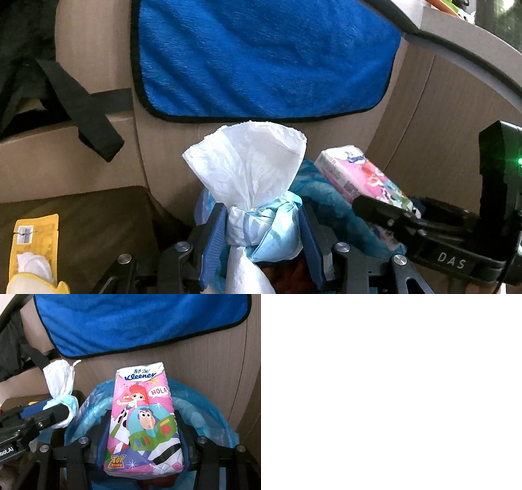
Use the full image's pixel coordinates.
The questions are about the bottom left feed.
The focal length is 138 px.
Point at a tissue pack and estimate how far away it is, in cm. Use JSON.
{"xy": [144, 418], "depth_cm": 9.8}
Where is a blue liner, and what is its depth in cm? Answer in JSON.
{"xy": [217, 412], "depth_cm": 16.7}
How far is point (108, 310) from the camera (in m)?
0.182
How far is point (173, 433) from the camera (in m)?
0.087
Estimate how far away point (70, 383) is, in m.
0.147
